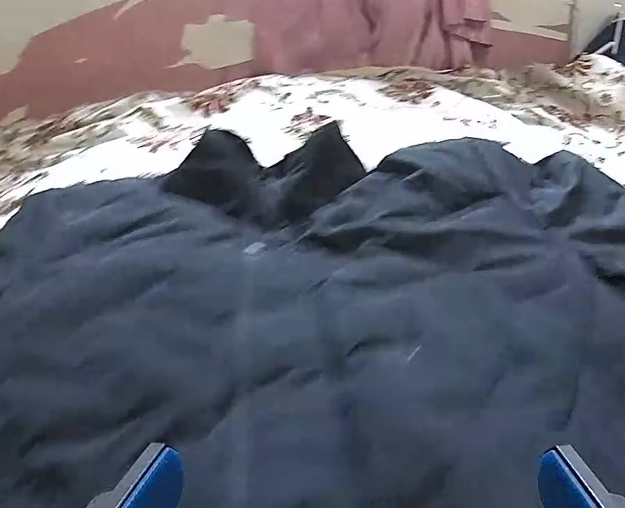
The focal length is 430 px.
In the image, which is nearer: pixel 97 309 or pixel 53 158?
pixel 97 309

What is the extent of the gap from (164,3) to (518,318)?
4.164 feet

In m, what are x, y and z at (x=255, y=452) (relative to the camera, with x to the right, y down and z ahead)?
(-0.029, 0.094, 0.189)

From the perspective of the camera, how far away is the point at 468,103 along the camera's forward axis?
31.10 inches

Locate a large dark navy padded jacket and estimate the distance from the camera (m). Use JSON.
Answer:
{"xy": [340, 371], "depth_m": 0.227}

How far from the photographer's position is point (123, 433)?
193 mm

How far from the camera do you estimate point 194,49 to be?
3.758ft

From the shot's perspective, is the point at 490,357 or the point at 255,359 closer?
the point at 490,357

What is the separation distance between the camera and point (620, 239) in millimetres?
269

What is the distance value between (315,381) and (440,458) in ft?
0.270

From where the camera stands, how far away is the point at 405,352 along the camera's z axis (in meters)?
0.227

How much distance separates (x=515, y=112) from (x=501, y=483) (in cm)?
93.3

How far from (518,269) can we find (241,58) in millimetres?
1144

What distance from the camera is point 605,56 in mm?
998

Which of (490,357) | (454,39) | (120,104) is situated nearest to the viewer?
(490,357)

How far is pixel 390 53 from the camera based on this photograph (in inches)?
44.30

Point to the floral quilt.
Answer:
[507, 113]

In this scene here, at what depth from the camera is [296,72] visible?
1173mm

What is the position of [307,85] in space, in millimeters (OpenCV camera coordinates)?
(-18, -391, 944)
